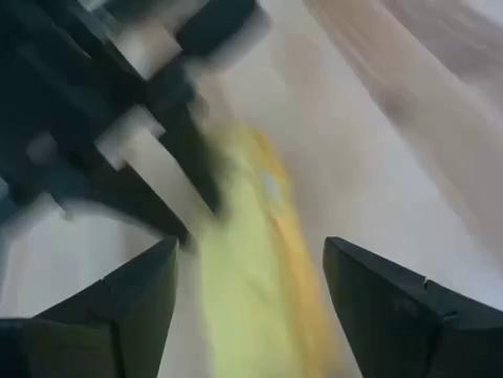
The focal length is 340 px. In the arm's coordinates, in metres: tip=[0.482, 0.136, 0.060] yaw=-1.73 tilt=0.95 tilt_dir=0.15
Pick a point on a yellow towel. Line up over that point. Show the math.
Yellow towel: pixel (265, 315)
Spot straight below the gripper: (297, 296)
Offset right in the picture: about -0.016 m
Offset up in the picture: about -0.008 m
Picture right, in the arm's axes = (cos(yaw), sin(yaw)) = (cos(-1.73), sin(-1.73)) = (-0.159, -0.987)
Picture up, in the arm's axes = (-sin(yaw), cos(yaw)) = (0.987, -0.159)
Move = offset right * picture right + offset up * picture up = -0.016 * (-0.159, -0.987) + (-0.008) * (0.987, -0.159) = (-0.005, 0.017) m
Target = tip + move = (0.482, 0.136) + (-0.005, 0.017) = (0.477, 0.153) m
Distance to move = sqrt((-0.005)^2 + 0.017^2) = 0.018 m
Lined up to begin with (within 0.02 m)? 0.018 < 0.02, so yes
